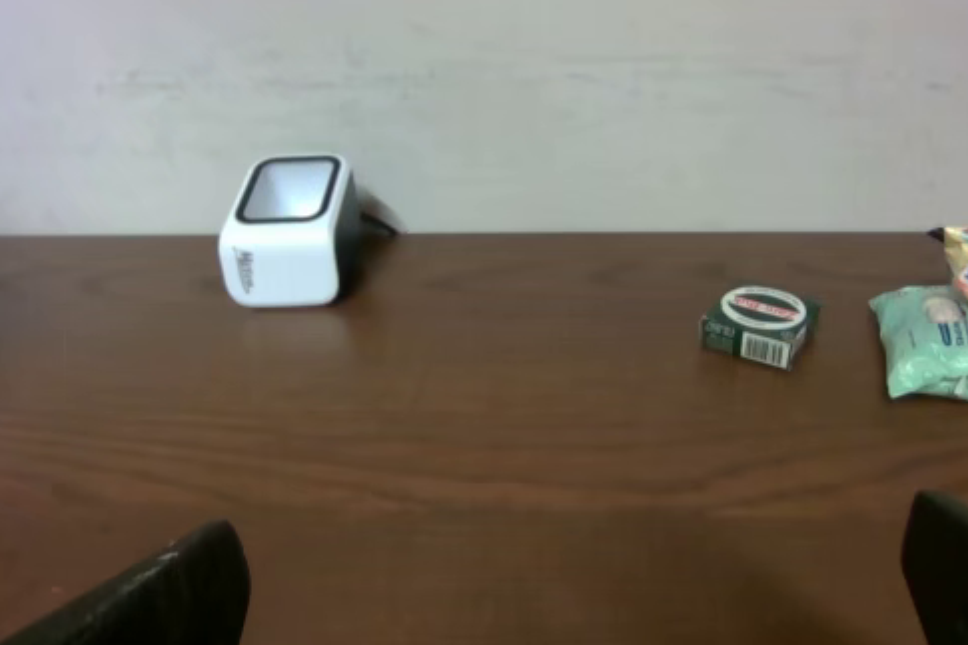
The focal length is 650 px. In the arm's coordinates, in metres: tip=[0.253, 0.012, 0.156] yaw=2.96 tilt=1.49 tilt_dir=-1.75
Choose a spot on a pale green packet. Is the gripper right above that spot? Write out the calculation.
Pale green packet: pixel (947, 346)
Spot straight below the gripper: below the image
Offset right in the image ≈ 0.228 m
Offset up in the image ≈ 0.265 m
Image right, in the arm's axes = (cos(yaw), sin(yaw)) = (cos(2.96), sin(2.96)) = (-0.984, 0.181)
Image up, in the arm's axes = (-sin(yaw), cos(yaw)) = (-0.181, -0.984)
Move = offset right × image right + offset up × image up = 0.228 × (-0.984, 0.181) + 0.265 × (-0.181, -0.984) = (-0.272, -0.219) m
Goal = tip + move = (0.253, 0.012) + (-0.272, -0.219) = (-0.019, -0.207) m
Length of the move = √((-0.272)² + (-0.219)²) = 0.349 m
Lined up (within 0.02 m)? 0.349 ≥ 0.02, so no
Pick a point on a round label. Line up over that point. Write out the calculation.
Round label: pixel (761, 318)
Spot straight below the gripper: below the image
Offset right in the image ≈ 0.132 m
Offset up in the image ≈ 0.316 m
Image right, in the arm's axes = (cos(yaw), sin(yaw)) = (cos(2.96), sin(2.96)) = (-0.984, 0.181)
Image up, in the arm's axes = (-sin(yaw), cos(yaw)) = (-0.181, -0.984)
Move = offset right × image right + offset up × image up = 0.132 × (-0.984, 0.181) + 0.316 × (-0.181, -0.984) = (-0.187, -0.287) m
Goal = tip + move = (0.253, 0.012) + (-0.187, -0.287) = (0.066, -0.275) m
Length of the move = √((-0.187)² + (-0.287)²) = 0.343 m
Lined up before the move (within 0.02 m)? 0.343 ≥ 0.02, so no
